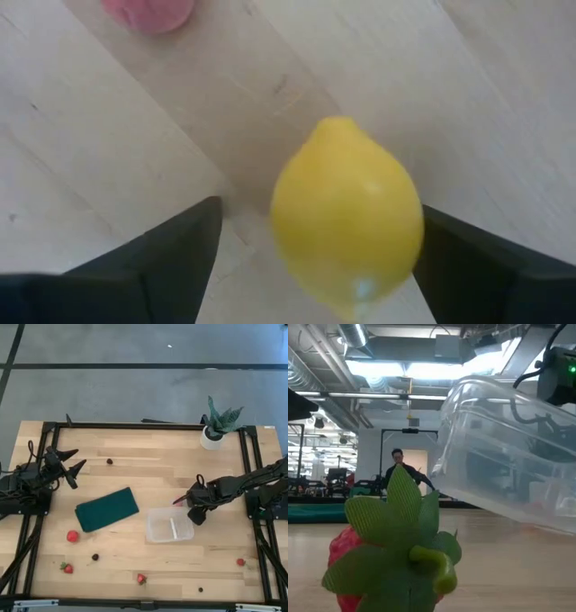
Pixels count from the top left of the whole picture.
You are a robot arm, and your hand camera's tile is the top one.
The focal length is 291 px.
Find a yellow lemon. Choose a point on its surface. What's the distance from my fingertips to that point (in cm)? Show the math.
Where the fingertips would meet: pixel (315, 209), depth ≈ 10.9 cm
Yellow lemon: pixel (346, 211), depth ≈ 7.2 cm
Forward = object depth − fingertip depth = 7.2 − 10.9 = -3.7 cm
Right of the fingertips ≈ 0.4 cm
Down from the fingertips ≈ -0.6 cm
Total distance = √(forward² + right² + down²) = √((-3.7)² + 0.4² + (-0.6)²) = 3.8 cm
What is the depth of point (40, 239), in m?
0.107
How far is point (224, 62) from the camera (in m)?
0.096
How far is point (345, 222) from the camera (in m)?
0.072
